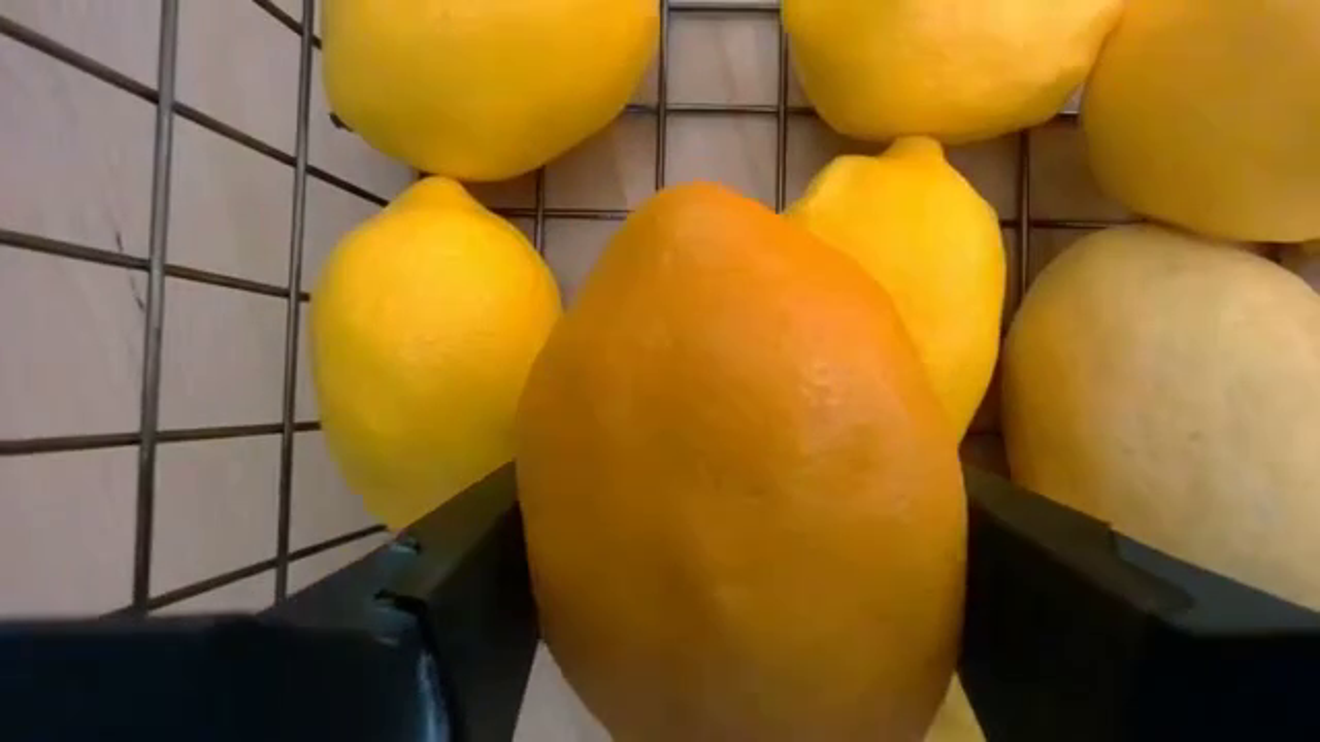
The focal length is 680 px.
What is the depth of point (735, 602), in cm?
7.2
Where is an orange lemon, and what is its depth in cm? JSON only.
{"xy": [739, 475], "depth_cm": 7.1}
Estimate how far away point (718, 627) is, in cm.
7.3
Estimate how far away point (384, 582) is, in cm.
6.5
